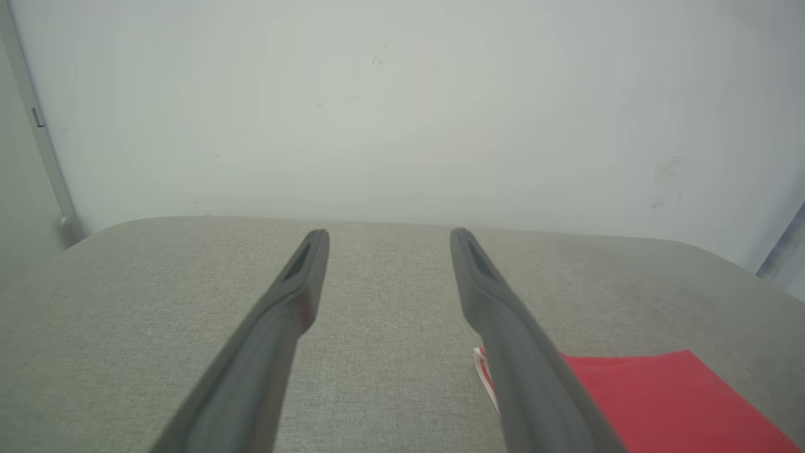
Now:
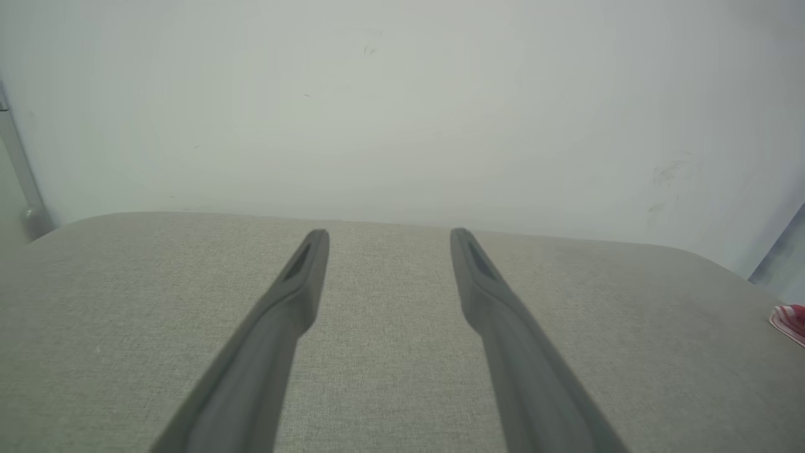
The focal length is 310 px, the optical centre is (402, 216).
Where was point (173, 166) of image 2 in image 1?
[196, 174]
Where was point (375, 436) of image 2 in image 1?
[393, 400]
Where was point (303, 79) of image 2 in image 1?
[316, 90]
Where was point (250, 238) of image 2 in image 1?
[273, 237]
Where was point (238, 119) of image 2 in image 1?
[256, 128]
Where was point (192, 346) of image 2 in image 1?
[230, 328]
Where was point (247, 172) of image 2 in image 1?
[264, 178]
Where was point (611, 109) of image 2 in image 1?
[609, 109]
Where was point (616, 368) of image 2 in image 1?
[611, 346]
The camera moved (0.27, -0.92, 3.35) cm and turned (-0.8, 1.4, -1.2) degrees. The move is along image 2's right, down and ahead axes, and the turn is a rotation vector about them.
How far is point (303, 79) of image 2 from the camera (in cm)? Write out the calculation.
Same point in image 1: (316, 90)
Lens distortion: small
With the camera's turn undone = (316, 90) rotated by (0.8, -1.4, 1.2) degrees = (310, 82)
Shift in x = 310 - 303 = 7 px, too small to triangulate
Estimated depth: about 55.6 cm
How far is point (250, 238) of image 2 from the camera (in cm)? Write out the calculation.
Same point in image 1: (273, 237)
Lens distortion: small
With the camera's turn undone = (273, 237) rotated by (0.8, -1.4, 1.2) degrees = (264, 230)
Shift in x = 264 - 250 = 14 px
Pixels from centre = 264 - 402 = -138 px
Depth = (focal length * move right - pixels from centre * move ahead) / shift = (310 * 0.27 - (-138) * 3.35) / 14 = (83.7 - (-462.3)) / 14 = 546 / 14 = 39.0 cm
